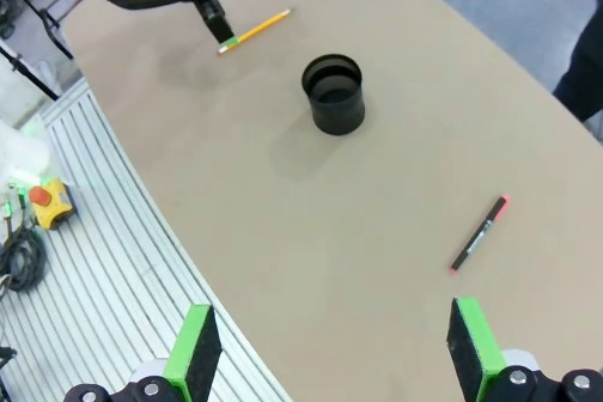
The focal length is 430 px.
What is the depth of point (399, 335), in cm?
55.6
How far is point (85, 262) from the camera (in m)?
0.791
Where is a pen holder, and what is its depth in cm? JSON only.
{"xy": [330, 75], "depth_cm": 61.8}
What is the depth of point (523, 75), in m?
0.648
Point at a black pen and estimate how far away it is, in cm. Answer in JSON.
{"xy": [503, 201], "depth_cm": 58.3}
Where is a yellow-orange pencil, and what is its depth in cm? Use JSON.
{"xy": [263, 25], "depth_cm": 73.2}
